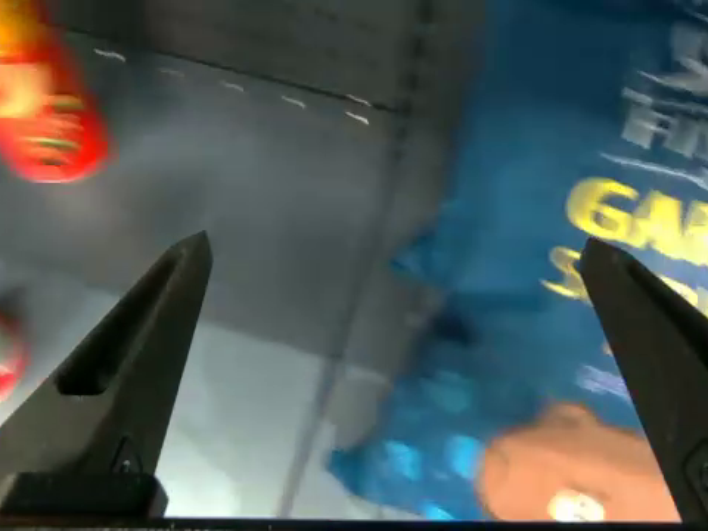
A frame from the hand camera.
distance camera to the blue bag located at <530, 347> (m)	0.193
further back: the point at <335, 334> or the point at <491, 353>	point at <335, 334>
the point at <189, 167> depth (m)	0.397
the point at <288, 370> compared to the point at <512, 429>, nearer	point at <512, 429>
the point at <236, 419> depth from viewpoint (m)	0.302
